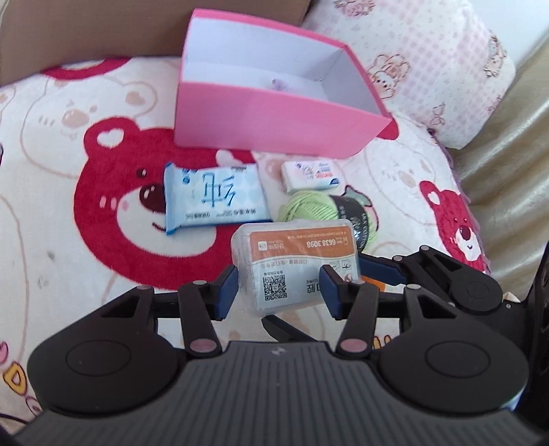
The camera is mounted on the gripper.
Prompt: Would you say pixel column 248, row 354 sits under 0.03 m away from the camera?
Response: No.

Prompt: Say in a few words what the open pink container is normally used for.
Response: Storing or holding things.

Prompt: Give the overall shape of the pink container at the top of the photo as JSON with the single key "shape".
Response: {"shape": "rectangular box"}

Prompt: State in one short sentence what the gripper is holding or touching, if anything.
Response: The gripper is holding a clear plastic package with brownish-orange contents.

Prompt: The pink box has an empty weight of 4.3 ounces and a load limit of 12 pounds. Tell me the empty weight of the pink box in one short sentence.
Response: The pink box weighs 4.3 ounces when empty.

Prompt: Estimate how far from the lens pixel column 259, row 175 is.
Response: 0.336 m.

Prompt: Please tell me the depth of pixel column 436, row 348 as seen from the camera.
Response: 0.054 m.

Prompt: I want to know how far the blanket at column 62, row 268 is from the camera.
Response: 0.191 m.

